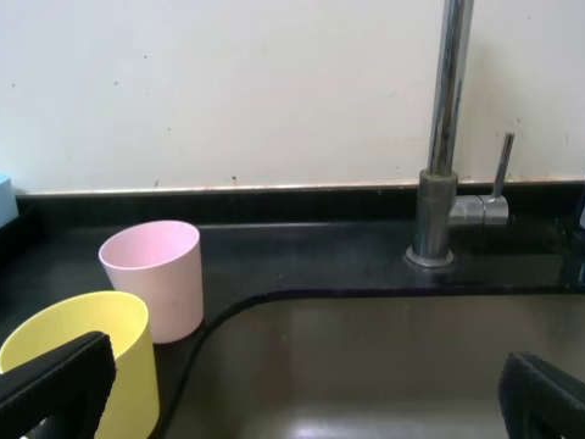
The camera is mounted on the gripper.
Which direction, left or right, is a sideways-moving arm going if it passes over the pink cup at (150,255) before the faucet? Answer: Right.
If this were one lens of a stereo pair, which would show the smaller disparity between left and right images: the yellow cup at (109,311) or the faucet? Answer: The faucet.
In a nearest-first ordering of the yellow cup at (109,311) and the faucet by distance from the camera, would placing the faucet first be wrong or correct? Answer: Wrong.
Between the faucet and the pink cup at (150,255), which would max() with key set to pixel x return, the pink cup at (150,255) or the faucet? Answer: The faucet.
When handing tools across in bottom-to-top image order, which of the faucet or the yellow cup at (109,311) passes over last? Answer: The faucet.
